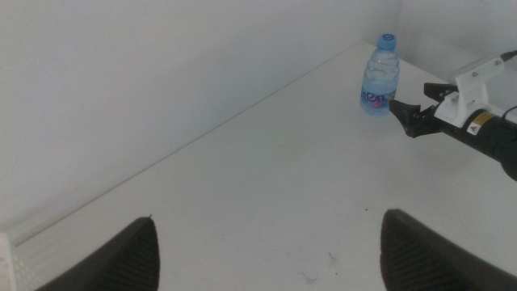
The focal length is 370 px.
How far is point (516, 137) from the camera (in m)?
0.460
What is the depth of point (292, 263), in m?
0.558
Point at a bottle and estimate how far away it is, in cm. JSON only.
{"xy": [380, 73], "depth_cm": 66.5}
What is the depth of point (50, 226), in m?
0.663
